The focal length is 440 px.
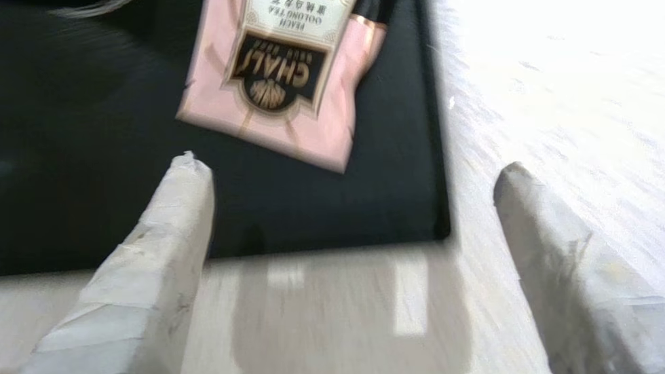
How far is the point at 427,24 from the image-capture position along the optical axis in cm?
19.5

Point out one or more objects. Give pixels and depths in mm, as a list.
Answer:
- sachet (277, 79): 208 mm

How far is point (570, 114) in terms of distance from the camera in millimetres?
187

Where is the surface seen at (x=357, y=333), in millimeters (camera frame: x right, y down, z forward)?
(12, 75, 220)

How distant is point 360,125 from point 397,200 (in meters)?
0.039

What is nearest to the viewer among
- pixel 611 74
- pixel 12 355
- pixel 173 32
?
pixel 611 74

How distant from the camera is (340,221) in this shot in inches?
8.40

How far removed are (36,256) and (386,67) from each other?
23.2 cm

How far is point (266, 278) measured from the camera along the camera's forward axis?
22.9cm

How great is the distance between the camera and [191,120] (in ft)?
0.732

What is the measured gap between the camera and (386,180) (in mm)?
206

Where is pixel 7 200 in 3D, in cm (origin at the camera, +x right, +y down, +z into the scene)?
(-19.7, 0.8, 25.6)

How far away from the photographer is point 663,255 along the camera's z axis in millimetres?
185

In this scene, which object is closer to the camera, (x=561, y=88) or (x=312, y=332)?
(x=561, y=88)

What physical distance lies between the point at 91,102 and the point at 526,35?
0.218 meters

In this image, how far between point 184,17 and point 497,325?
0.211 metres

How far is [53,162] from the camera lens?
0.805ft

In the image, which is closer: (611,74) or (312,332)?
(611,74)
